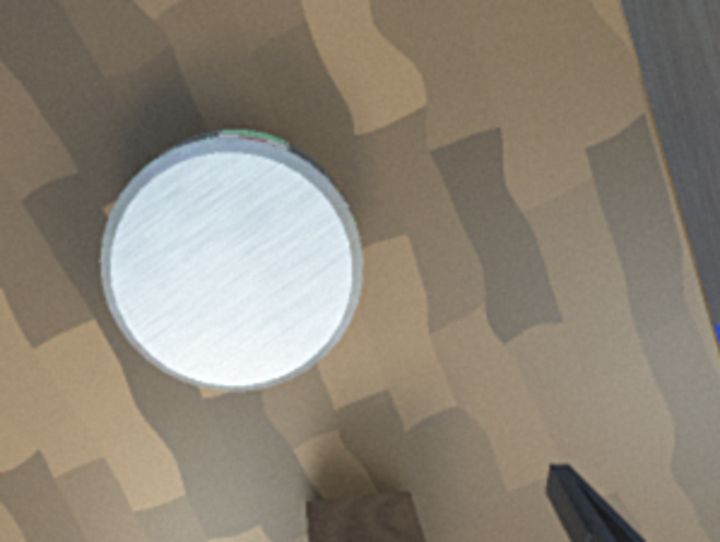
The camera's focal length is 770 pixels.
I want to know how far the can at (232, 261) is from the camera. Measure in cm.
Around 24.3 centimetres.

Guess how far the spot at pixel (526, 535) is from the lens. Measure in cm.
Roughly 32.3 centimetres from the viewpoint.

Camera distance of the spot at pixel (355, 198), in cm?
I'd say 27.8 centimetres.

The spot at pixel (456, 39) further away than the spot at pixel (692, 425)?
no

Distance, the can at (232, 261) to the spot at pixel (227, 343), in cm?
They're about 2.8 centimetres apart.

